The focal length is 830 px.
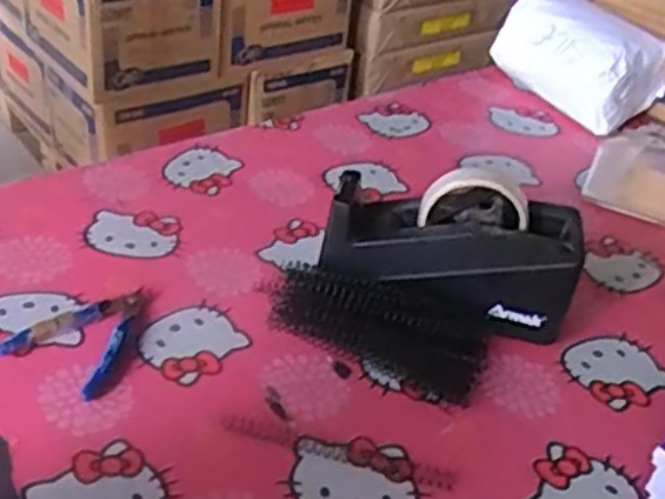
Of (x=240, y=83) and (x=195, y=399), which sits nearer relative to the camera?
(x=195, y=399)

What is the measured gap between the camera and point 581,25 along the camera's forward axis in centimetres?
103.0

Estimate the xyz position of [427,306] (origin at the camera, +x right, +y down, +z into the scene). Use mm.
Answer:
(76, 46, 665)

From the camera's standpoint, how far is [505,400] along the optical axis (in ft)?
2.034

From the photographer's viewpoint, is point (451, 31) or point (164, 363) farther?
point (451, 31)

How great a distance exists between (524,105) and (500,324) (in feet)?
1.617

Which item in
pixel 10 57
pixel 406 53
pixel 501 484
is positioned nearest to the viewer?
pixel 501 484

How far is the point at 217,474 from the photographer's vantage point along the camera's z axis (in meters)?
0.529

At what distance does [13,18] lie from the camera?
262.6 centimetres

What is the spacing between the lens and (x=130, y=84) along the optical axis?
2.054 meters

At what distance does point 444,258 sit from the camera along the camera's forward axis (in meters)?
0.653

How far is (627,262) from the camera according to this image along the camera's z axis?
0.795 meters

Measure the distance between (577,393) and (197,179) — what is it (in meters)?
0.419

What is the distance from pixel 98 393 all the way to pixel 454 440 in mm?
252

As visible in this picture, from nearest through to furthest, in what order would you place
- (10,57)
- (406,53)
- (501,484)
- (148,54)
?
(501,484), (148,54), (10,57), (406,53)

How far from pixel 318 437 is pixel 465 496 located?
0.106 meters

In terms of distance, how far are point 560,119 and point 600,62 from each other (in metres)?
0.094

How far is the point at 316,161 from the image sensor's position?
2.887 ft

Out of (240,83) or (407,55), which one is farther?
(407,55)

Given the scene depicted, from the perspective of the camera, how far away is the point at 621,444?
60.2 cm

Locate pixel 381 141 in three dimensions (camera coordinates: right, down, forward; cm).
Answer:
(5.6, -12.5, 95.6)

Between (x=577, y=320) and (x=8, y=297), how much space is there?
0.473m

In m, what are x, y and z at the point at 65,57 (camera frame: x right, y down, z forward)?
(-0.706, -0.509, 2.165)
